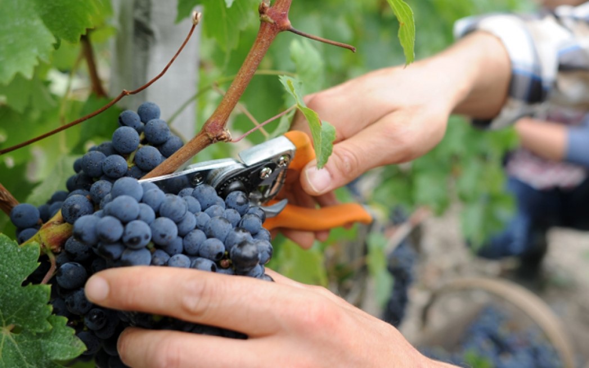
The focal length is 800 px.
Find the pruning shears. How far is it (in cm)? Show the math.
Pixel: (266, 183)
Edges: (141, 180), (369, 214)
Apparent span = √((369 − 141)² + (214 − 180)²) = 231 px
Physical span ≈ 13.7 cm
Depth = focal length × physical span / apparent span = 800 × 13.7 / 231 = 47.4 cm
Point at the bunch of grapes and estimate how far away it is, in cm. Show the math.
Pixel: (104, 166)
Edges: (16, 233), (165, 122)
Apparent span = √((165 − 16)² + (233 − 122)²) = 186 px
Physical span ≈ 9.7 cm
Depth = focal length × physical span / apparent span = 800 × 9.7 / 186 = 41.7 cm
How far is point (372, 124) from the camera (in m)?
0.565
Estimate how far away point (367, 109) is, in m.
0.565
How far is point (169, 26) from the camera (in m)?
0.537
